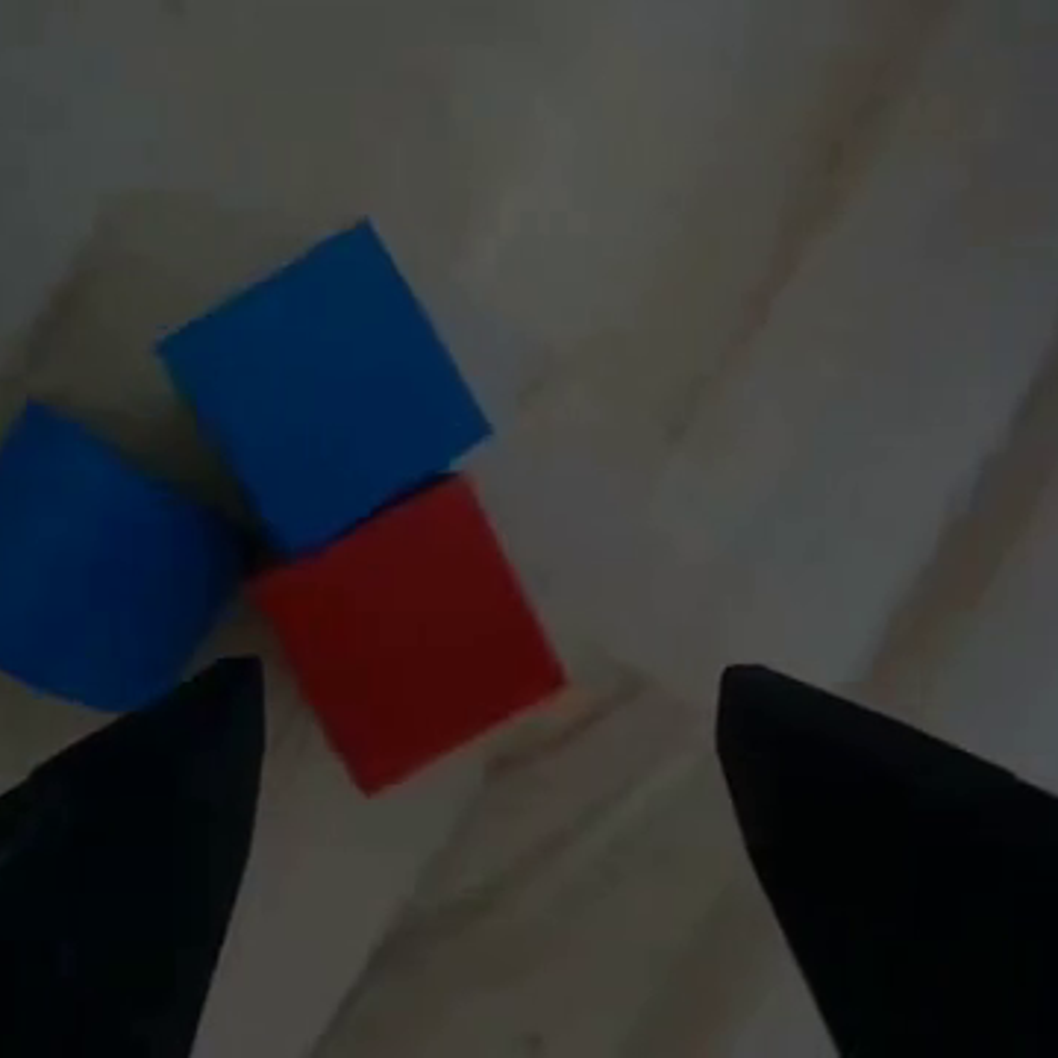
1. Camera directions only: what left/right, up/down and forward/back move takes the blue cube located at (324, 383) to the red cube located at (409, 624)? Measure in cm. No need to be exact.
1 cm to the right, 3 cm down and 0 cm forward.
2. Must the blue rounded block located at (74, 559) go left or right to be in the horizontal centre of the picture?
Right.
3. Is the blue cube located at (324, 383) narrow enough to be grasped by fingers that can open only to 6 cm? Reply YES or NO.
YES.
